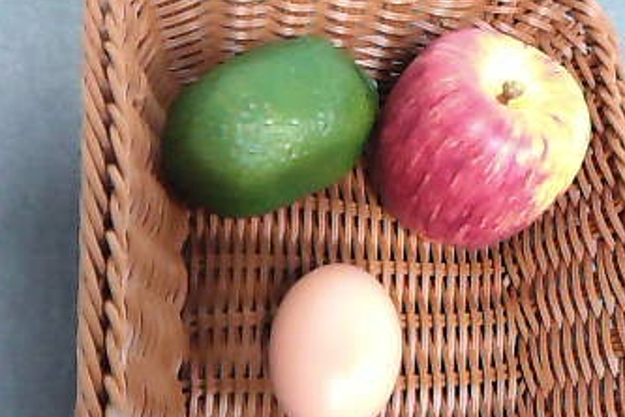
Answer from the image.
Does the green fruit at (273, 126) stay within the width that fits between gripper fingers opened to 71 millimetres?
yes

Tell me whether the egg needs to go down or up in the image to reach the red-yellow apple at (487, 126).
up

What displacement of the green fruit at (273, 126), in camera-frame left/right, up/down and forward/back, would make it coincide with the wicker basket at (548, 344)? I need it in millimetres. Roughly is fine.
right by 101 millimetres; down by 75 millimetres; forward by 45 millimetres

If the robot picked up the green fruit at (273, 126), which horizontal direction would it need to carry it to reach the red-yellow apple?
right

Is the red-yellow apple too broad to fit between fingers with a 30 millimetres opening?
yes

